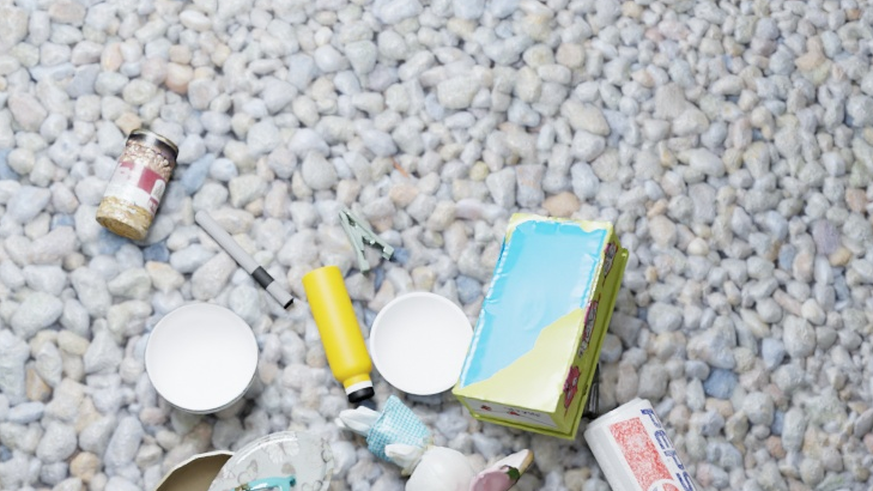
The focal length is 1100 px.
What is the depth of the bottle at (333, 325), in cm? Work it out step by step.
Edge pixels: (318, 268), (364, 400)
True span across the line of sight ≈ 14.8 cm
Span in the image = √((364 − 318)² + (400 − 268)²) = 140 px
Distance from the camera = focal length × true span / span in the image = 1100 × 14.8 / 140 = 116.3 cm
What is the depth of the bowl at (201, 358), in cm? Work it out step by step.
Edge pixels: (144, 358), (259, 358)
True span across the line of sight ≈ 11.8 cm
Span in the image = 259 − 144 = 115 px
Distance from the camera = focal length × true span / span in the image = 1100 × 11.8 / 115 = 112.9 cm
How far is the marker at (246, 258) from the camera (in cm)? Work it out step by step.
Edge pixels: (195, 212), (294, 306)
True span across the line of sight ≈ 14.7 cm
Span in the image = √((294 − 195)² + (306 − 212)²) = 137 px
Distance from the camera = focal length × true span / span in the image = 1100 × 14.7 / 137 = 118.0 cm
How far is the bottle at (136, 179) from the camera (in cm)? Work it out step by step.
Edge pixels: (160, 134), (117, 235)
True span across the line of sight ≈ 11.6 cm
Span in the image = √((160 − 117)² + (235 − 134)²) = 110 px
Distance from the camera = focal length × true span / span in the image = 1100 × 11.6 / 110 = 116.0 cm
